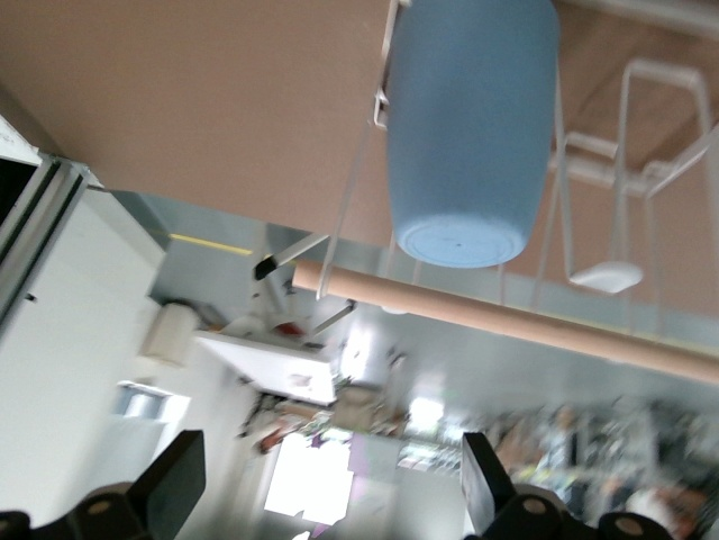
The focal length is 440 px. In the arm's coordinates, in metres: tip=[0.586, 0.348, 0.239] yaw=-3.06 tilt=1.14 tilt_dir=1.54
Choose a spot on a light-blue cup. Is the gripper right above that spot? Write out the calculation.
Light-blue cup: at (465, 124)
Where the gripper would land: (433, 1)
Error right in the image: about 0.025 m
Error up in the image: about 0.045 m (measured parallel to the ground, though from here the point appears below the landing spot)
Image right, in the arm's axes = (cos(yaw), sin(yaw)) = (cos(-3.06), sin(-3.06)) = (-0.997, -0.082)
Image up, in the arm's axes = (-sin(yaw), cos(yaw)) = (0.082, -0.997)
Move = error right * image right + error up * image up = 0.025 * (-0.997, -0.082) + 0.045 * (0.082, -0.997) = (-0.021, -0.047) m
New position = tip + move = (0.586, 0.348) + (-0.021, -0.047) = (0.565, 0.301) m
Distance to move = sqrt((-0.021)^2 + (-0.047)^2) = 0.051 m
Lined up (within 0.02 m)? 0.051 >= 0.02, so no
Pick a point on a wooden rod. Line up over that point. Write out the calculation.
Wooden rod: at (504, 321)
Where the gripper would land: (433, 1)
Error right in the image: about 0.067 m
Error up in the image: about -0.033 m
Image right, in the arm's axes = (cos(yaw), sin(yaw)) = (cos(-3.06), sin(-3.06)) = (-0.997, -0.082)
Image up, in the arm's axes = (-sin(yaw), cos(yaw)) = (0.082, -0.997)
Move = error right * image right + error up * image up = 0.067 * (-0.997, -0.082) + (-0.033) * (0.082, -0.997) = (-0.070, 0.027) m
New position = tip + move = (0.586, 0.348) + (-0.070, 0.027) = (0.516, 0.375) m
Distance to move = sqrt((-0.070)^2 + 0.027^2) = 0.075 m
Lined up before moving (within 0.02 m)? 0.075 >= 0.02, so no
